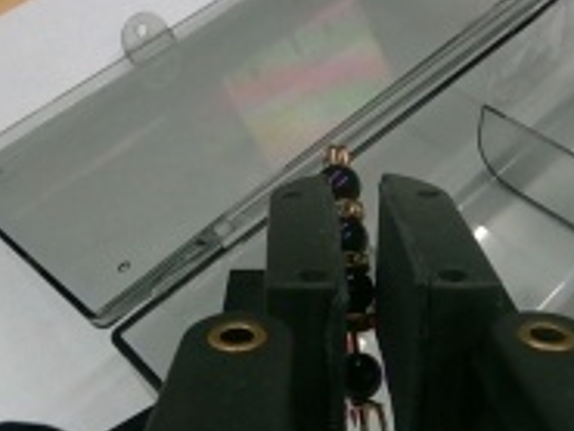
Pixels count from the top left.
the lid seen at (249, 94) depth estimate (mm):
243
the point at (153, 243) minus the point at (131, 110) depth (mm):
-44
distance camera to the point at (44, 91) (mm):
260
